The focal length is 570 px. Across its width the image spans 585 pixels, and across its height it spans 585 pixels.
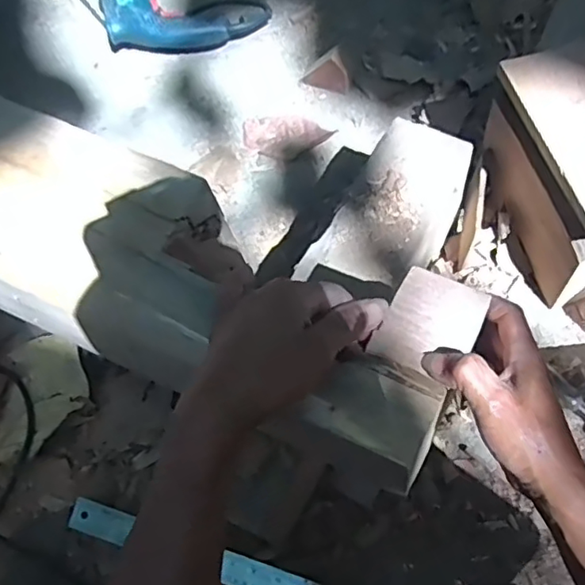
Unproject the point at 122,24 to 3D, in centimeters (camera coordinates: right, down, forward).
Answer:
(-23.4, -36.5, 96.0)

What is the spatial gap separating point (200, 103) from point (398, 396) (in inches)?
27.42

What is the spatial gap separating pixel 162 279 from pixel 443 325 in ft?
0.668

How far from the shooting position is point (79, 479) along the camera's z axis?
2.253 feet

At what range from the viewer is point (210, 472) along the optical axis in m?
0.282

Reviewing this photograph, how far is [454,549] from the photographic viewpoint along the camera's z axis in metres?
0.567

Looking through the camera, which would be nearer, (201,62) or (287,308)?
(287,308)

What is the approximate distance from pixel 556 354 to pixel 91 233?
1.757ft

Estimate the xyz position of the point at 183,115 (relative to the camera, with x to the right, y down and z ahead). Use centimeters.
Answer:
(-15.1, -24.2, 94.0)

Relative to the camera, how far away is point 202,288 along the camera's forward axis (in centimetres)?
43.0

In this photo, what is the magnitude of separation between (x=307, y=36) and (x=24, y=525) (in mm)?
803

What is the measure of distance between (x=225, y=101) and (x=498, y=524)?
717 millimetres

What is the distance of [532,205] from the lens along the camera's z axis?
2.269 ft

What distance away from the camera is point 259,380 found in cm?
31.2

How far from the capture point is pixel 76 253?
0.454 meters

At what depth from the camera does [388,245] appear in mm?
620

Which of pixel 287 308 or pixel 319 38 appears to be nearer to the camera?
pixel 287 308

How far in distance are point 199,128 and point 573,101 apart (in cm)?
52.1

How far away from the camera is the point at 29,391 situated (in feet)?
2.380

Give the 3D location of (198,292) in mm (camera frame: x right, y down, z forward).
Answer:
(-65, 7, 429)
